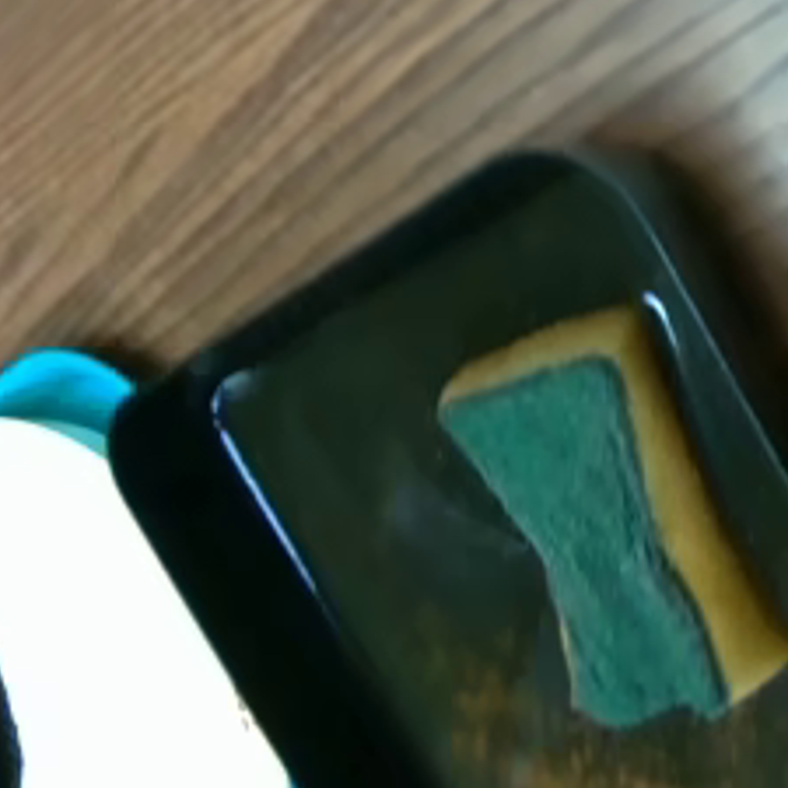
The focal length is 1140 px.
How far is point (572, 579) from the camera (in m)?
0.27
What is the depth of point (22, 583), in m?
0.41
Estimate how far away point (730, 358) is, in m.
0.24
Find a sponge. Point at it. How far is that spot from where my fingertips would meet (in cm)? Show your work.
Where the fingertips would meet: pixel (551, 718), depth ≈ 9.5 cm
Sponge: pixel (558, 422), depth ≈ 25.6 cm
Forward = object depth - fingertip depth = 25.6 - 9.5 = 16.1 cm
Right of the fingertips ≈ 0.1 cm
Down from the fingertips ≈ -0.8 cm
Total distance = sqrt(forward^2 + right^2 + down^2) = sqrt(16.1^2 + 0.1^2 + (-0.8)^2) = 16.1 cm
